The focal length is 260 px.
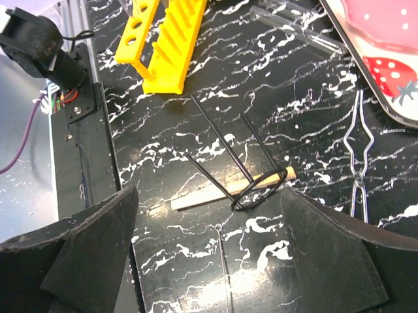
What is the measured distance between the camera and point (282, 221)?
1.066ft

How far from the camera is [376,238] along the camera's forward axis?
0.072 meters

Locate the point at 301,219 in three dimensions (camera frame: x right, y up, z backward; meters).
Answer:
(0.041, -0.027, -0.115)

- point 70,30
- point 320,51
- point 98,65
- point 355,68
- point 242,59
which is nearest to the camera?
point 355,68

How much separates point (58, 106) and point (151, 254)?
0.381 metres

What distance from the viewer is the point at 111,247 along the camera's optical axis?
4.31 inches

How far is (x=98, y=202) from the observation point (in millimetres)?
422

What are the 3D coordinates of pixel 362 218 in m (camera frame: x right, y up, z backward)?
(0.177, -0.069, -0.297)

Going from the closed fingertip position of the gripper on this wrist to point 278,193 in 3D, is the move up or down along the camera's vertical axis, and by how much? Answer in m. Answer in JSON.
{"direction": "down", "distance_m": 0.026}

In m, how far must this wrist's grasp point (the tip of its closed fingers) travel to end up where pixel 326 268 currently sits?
0.075

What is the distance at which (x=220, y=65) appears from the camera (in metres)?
0.438

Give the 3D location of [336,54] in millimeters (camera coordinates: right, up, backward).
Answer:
(184, 155, -375)

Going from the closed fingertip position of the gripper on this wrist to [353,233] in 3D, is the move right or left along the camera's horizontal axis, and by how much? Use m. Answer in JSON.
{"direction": "right", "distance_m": 0.046}

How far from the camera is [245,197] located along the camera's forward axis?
0.349 meters

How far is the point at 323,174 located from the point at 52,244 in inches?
12.54

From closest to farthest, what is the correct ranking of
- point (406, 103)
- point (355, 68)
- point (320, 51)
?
point (406, 103), point (355, 68), point (320, 51)

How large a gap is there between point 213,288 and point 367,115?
0.301 metres

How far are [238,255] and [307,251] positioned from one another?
23.6 centimetres

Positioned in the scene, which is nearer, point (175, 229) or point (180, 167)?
point (175, 229)

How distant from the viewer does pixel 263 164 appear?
0.357m

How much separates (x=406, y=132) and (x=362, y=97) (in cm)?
6.8

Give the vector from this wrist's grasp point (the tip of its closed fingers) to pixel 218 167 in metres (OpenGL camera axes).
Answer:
(0.012, 0.008, -0.228)

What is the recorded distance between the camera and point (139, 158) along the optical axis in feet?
1.401

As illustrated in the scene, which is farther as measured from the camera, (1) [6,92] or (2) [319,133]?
(1) [6,92]

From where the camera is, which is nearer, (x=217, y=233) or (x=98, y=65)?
(x=217, y=233)

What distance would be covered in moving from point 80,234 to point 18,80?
712 millimetres

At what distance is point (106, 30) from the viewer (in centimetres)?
56.9
